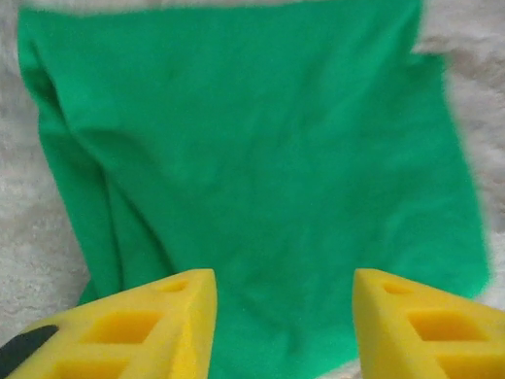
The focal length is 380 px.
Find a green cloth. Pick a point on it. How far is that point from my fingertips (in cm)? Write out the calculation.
Where the fingertips would meet: at (283, 290), depth: about 9.3 cm
Green cloth: at (268, 146), depth: about 20.6 cm
Ahead = object depth - fingertip depth = 20.6 - 9.3 = 11.3 cm
Right of the fingertips: about -0.7 cm
Down from the fingertips: about -3.6 cm
Distance = sqrt(ahead^2 + right^2 + down^2) = sqrt(11.3^2 + (-0.7)^2 + (-3.6)^2) = 11.9 cm
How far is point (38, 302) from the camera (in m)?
0.18
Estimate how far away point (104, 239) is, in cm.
17.0
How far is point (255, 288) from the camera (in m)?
0.18
